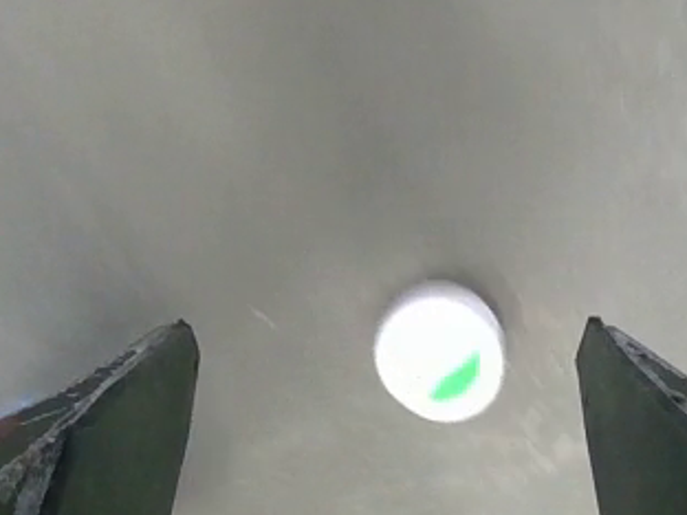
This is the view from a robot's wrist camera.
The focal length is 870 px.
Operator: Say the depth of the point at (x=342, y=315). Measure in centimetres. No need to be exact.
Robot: 24 centimetres
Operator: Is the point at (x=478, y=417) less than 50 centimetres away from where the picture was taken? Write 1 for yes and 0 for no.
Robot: 1
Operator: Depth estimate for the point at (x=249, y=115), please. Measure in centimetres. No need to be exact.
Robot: 23 centimetres
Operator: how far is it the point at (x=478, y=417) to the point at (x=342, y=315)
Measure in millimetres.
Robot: 47 millimetres
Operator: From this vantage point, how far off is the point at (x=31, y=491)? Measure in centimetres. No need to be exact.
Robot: 9 centimetres
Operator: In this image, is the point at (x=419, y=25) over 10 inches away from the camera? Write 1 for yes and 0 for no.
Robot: 0
